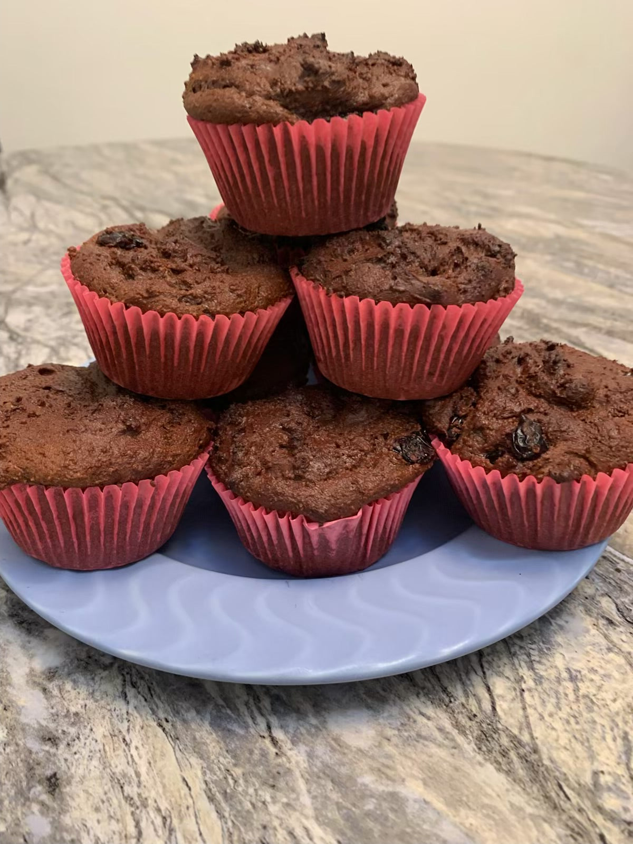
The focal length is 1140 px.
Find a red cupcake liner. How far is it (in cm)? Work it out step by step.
Pixel: (309, 170)
Edges: (214, 178), (403, 160)
Span in the image = √((403 - 214)² + (178 - 160)²) = 190 px
Actual span ≈ 5.7 cm
Distance from the camera = focal length · actual span / span in the image = 1140 · 5.7 / 190 = 34.2 cm
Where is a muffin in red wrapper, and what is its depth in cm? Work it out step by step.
Pixel: (303, 133)
Edges: (188, 116), (408, 147)
Span in the image = √((408 - 188)² + (147 - 116)²) = 222 px
Actual span ≈ 6.6 cm
Distance from the camera = focal length · actual span / span in the image = 1140 · 6.6 / 222 = 33.9 cm
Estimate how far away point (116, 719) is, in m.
0.302
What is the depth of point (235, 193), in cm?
35.3
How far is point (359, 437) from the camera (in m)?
0.339
